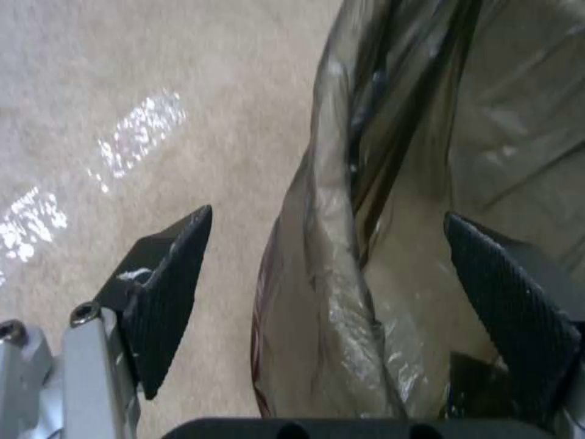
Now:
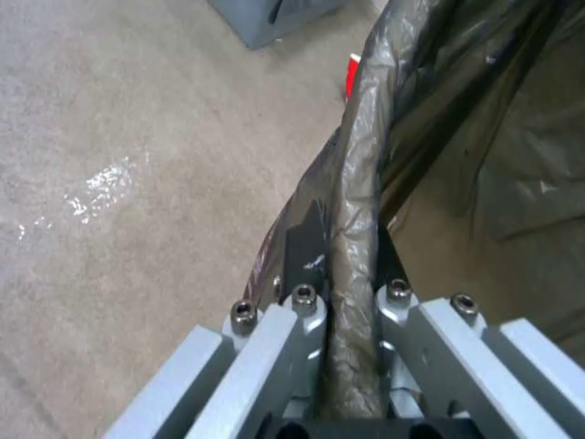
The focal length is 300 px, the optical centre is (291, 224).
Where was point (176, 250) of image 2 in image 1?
[237, 206]
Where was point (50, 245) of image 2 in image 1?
[76, 209]
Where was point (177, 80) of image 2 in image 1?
out of view
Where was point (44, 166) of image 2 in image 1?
[67, 106]
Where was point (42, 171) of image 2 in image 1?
[65, 112]
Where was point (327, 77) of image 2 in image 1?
out of view
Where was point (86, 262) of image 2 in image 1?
[122, 229]
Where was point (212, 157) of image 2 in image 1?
[276, 77]
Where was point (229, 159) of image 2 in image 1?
[299, 79]
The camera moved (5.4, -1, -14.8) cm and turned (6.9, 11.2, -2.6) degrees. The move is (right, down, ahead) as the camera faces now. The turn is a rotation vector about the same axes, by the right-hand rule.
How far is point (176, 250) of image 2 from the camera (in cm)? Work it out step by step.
Same point in image 1: (237, 206)
Lens distortion: small, but non-square pixels can throw off triangulation
Estimated depth: about 47.4 cm
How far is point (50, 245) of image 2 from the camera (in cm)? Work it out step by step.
Same point in image 1: (76, 209)
Lens distortion: small
With the camera's turn undone = (76, 209) rotated by (-6.9, -11.2, 2.6) degrees = (-28, 233)
Disparity in x = -28 - 50 = -78 px
Pixels from centre = -28 - 291 = -319 px
Depth = (focal length * move right - pixels from centre * move ahead) / disparity = (300 * 5.4 - (-319) * (-14.8)) / (-78) = (1620 - 4721.2) / (-78) = -3101.2 / (-78) = 39.8 cm
